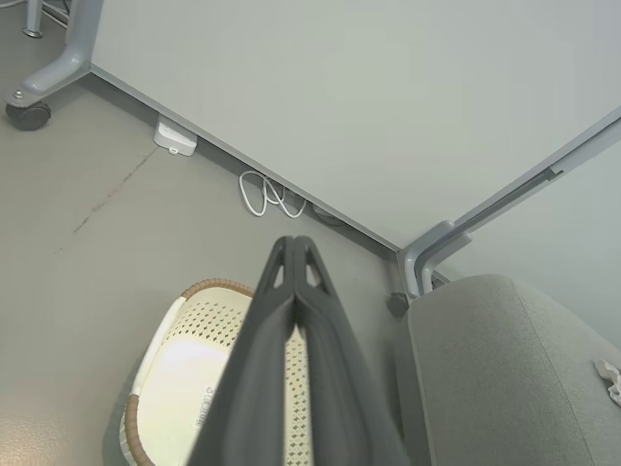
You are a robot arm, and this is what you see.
Need to know the nearer one: pixel (x=173, y=61) or pixel (x=576, y=200).
pixel (x=173, y=61)
So how far away from us is pixel (x=128, y=181) in this picture, in inches?
24.4 in
Estimate the distance between the camera and pixel (x=279, y=33). Measure in inches.
22.7 in
In this picture, how far from the camera is pixel (x=409, y=434), in inches?
22.9 in
In terms of depth, which comes first from the camera: pixel (x=21, y=369) or pixel (x=222, y=49)?
pixel (x=21, y=369)
Give me the direct distance from pixel (x=222, y=49) to pixel (x=173, y=61). Measure in inches.
4.3 in
